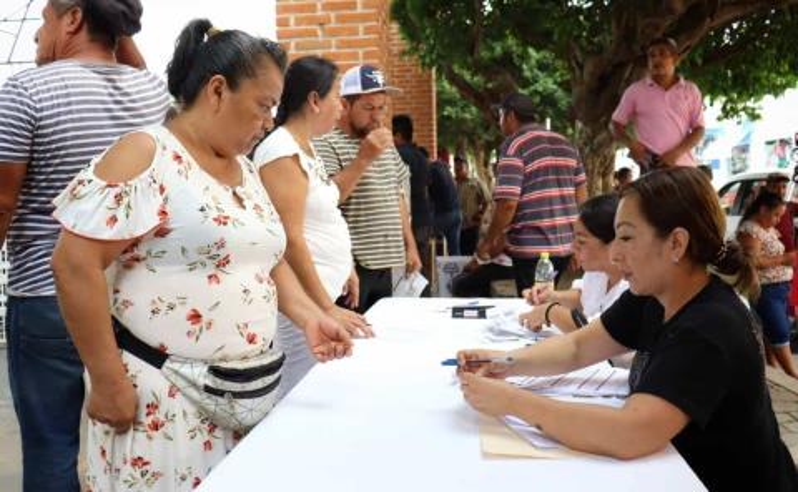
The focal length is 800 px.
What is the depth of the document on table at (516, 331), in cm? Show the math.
Edges: (486, 328), (557, 331)
Physical span ≈ 22.6 cm
Apparent span = √((557 − 486)² + (331 − 328)²) = 71 px
Depth = focal length × physical span / apparent span = 800 × 22.6 / 71 = 254.6 cm
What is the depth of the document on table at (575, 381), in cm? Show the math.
Edges: (507, 379), (628, 379)
Physical span ≈ 29.2 cm
Apparent span = 628 − 507 = 121 px
Depth = focal length × physical span / apparent span = 800 × 29.2 / 121 = 193.1 cm
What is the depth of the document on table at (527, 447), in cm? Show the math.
Edges: (481, 452), (613, 401)
Physical span ≈ 26.3 cm
Apparent span = √((613 − 481)² + (452 − 401)²) = 142 px
Depth = focal length × physical span / apparent span = 800 × 26.3 / 142 = 148.2 cm
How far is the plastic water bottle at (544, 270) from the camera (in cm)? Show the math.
Edges: (547, 252), (542, 287)
Physical span ≈ 17.7 cm
Apparent span = √((547 − 542)² + (287 − 252)²) = 35 px
Depth = focal length × physical span / apparent span = 800 × 17.7 / 35 = 404.6 cm
